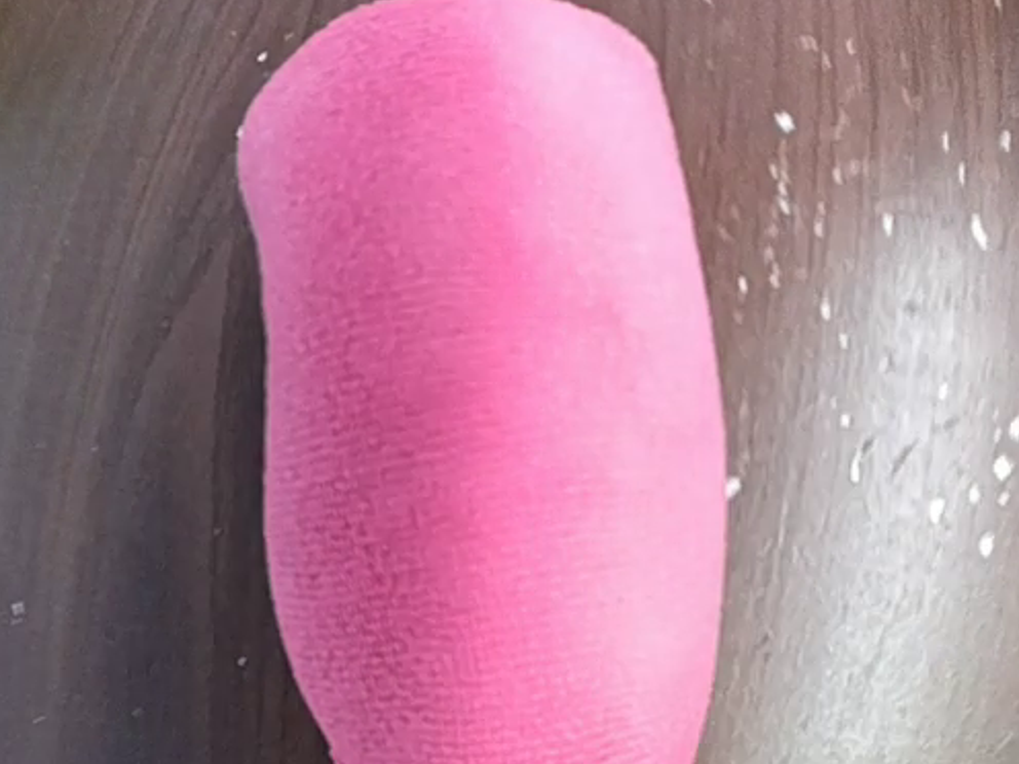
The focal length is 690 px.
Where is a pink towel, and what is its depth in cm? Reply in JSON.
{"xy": [494, 475], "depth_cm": 6.3}
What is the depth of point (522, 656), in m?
0.061
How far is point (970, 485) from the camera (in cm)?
11.1
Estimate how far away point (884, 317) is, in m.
0.116
